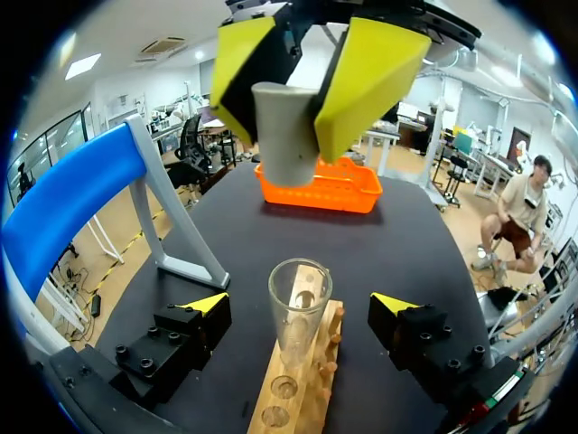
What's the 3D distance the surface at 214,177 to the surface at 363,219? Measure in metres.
2.244 metres
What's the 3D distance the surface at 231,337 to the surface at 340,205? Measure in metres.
0.352 metres
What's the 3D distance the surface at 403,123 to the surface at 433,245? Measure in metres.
4.793 metres
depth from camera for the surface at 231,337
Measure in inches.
8.6 inches
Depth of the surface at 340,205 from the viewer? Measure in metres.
0.438 metres
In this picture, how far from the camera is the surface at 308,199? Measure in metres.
0.441 metres
